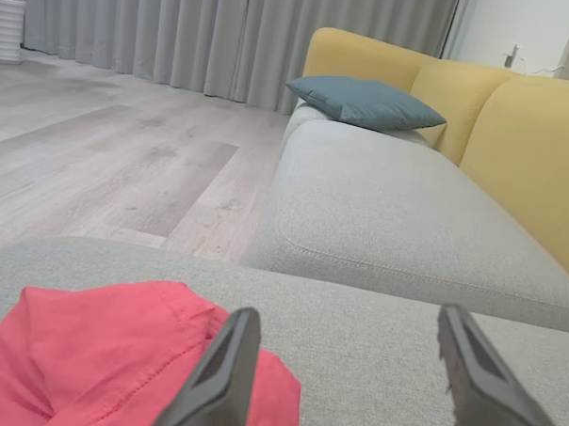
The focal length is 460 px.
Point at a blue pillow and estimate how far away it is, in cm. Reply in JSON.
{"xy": [365, 103], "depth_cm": 165.3}
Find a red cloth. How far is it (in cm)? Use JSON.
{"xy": [89, 355], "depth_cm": 23.2}
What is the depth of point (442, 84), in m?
2.080
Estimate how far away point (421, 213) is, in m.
0.806
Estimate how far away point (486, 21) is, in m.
2.620
